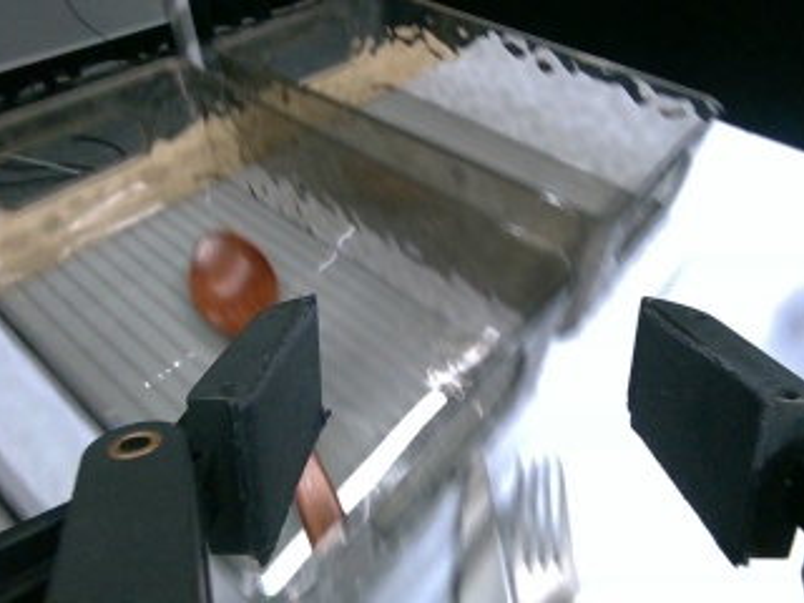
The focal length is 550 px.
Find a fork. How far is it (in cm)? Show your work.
Pixel: (541, 554)
Opposite edges: (511, 531), (569, 531)
Span in the image = 569 − 511 = 58 px
Real span ≈ 2.3 cm
Depth = focal length × real span ÷ span in the image = 550 × 2.3 ÷ 58 = 21.8 cm
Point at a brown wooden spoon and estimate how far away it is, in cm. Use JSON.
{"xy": [232, 272], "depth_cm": 26.6}
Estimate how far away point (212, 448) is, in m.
0.070
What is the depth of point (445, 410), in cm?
16.1
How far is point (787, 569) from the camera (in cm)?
21.2
